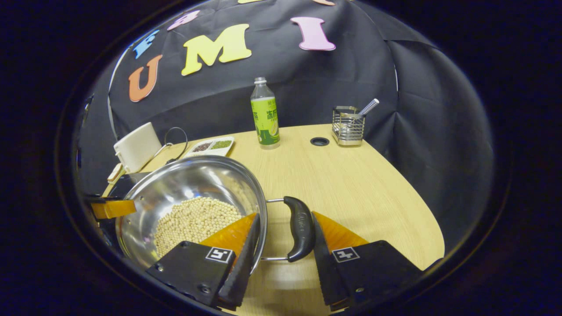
What's the length of the vector from the green tea bottle at x=265, y=113 to the round wooden table at x=351, y=184? Roughly is fine. Roughly 10 inches.
Exceeds 1.2 inches in width: the green tea bottle at x=265, y=113? True or false? True.
Need depth of the round wooden table at x=351, y=184 from the camera. Roughly is fine. Roughly 9 inches.
How far does the camera sit from the green tea bottle at x=265, y=113? Roughly is fine. Roughly 13 inches.
